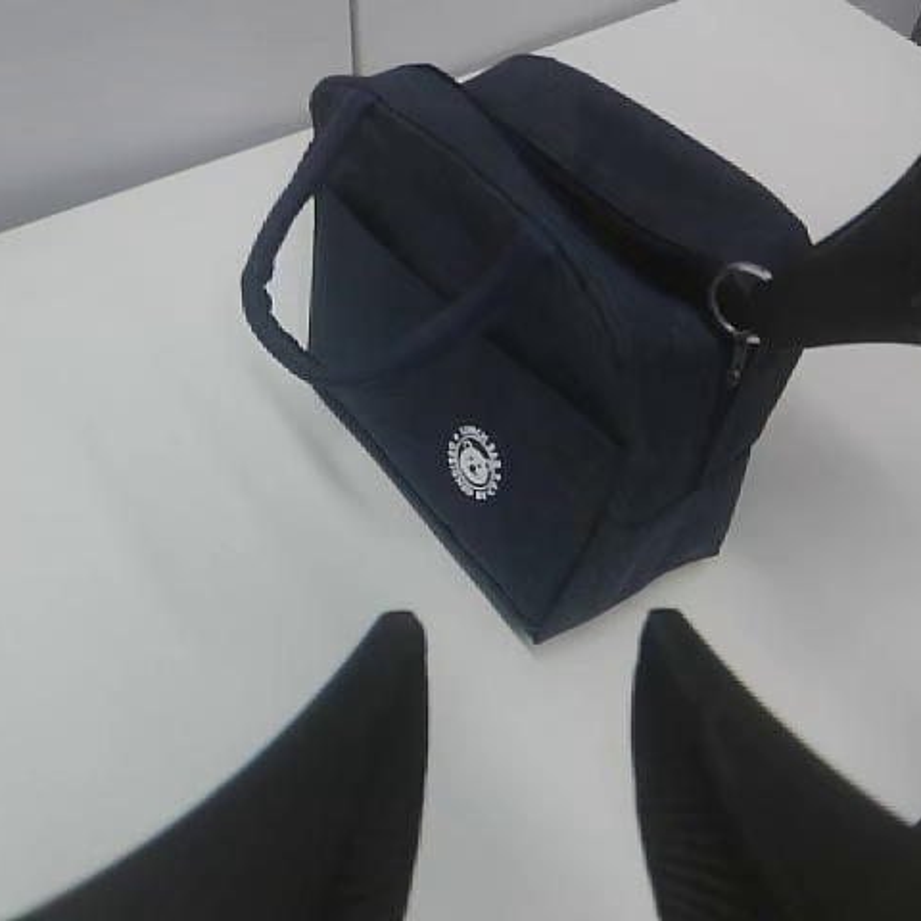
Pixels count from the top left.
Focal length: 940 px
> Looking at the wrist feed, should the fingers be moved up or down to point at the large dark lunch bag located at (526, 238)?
up
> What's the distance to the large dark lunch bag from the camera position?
about 333 mm
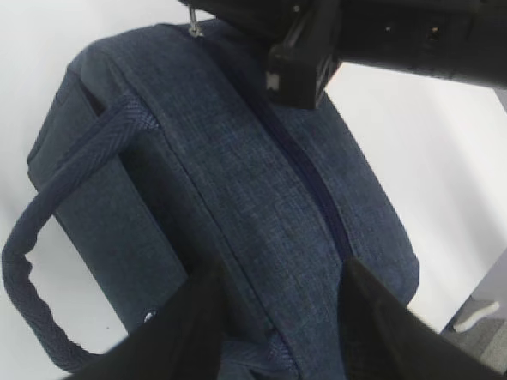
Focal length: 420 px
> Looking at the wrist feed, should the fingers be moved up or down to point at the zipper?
up
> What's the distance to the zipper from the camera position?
about 198 mm
